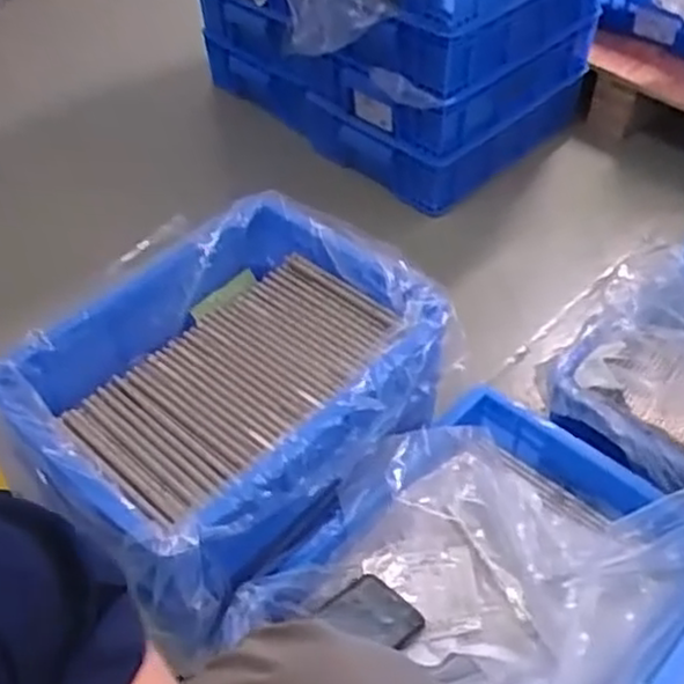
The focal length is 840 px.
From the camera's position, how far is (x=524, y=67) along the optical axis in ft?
4.22

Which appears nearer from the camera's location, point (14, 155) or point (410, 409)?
point (410, 409)

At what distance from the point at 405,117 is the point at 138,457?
678 millimetres

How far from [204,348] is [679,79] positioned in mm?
1008

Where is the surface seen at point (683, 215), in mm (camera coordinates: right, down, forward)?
(554, -205, 1361)

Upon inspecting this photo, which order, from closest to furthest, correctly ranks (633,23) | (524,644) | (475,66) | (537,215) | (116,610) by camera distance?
(116,610) → (524,644) → (475,66) → (537,215) → (633,23)

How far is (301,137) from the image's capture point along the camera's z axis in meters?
1.48

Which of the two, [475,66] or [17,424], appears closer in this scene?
[17,424]

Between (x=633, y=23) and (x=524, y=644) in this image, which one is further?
(x=633, y=23)

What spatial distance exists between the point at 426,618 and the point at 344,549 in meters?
0.10

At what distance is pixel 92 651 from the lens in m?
0.35

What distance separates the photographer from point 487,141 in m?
1.32

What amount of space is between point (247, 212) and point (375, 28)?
1.147 ft

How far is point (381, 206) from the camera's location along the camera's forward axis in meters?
1.43

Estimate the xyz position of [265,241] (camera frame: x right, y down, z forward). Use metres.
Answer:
(-0.092, -0.122, 1.008)

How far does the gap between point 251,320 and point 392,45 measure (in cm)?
46.8

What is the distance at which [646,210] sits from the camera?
1.37 metres

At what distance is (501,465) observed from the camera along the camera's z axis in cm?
93.0

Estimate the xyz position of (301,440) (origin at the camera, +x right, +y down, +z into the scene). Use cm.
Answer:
(-3.8, 9.2, 78.9)

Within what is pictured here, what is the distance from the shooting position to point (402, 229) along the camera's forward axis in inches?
56.21

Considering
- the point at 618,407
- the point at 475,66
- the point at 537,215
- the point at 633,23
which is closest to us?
the point at 618,407

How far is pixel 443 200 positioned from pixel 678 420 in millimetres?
572

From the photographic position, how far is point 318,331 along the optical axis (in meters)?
0.93
